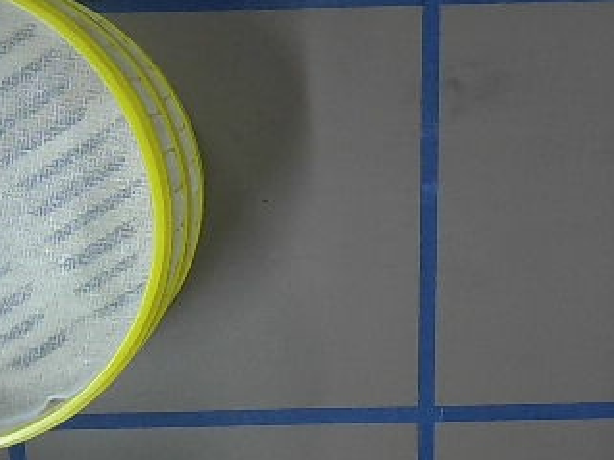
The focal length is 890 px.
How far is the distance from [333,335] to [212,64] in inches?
6.60

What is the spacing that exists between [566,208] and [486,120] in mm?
68

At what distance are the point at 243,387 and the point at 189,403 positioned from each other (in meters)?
0.03

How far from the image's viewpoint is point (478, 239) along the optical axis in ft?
1.65

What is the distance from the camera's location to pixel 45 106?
407 mm

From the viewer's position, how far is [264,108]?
490 millimetres

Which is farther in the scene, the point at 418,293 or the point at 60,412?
the point at 418,293

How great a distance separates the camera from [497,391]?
1.703ft

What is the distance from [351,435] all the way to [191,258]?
14.2cm

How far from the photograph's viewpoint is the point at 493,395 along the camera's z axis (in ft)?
1.70

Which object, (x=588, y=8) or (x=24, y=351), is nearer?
(x=24, y=351)

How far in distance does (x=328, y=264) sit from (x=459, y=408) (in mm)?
117

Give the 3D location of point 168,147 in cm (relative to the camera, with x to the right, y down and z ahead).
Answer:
(-6.1, -3.7, 39.8)

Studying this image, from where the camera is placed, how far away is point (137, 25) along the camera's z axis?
0.48 meters

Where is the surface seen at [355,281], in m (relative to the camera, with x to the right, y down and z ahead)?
(0.028, 0.030, 0.508)

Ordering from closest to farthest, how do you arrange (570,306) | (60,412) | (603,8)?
(60,412)
(603,8)
(570,306)

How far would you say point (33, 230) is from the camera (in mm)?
418

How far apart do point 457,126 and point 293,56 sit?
0.319ft

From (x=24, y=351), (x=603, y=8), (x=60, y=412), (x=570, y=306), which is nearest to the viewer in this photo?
(x=60, y=412)

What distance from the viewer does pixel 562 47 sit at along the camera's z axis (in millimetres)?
480

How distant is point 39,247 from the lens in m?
0.42

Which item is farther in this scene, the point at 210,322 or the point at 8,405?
the point at 210,322

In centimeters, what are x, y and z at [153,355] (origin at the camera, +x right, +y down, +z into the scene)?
(-9.0, 7.3, 52.0)
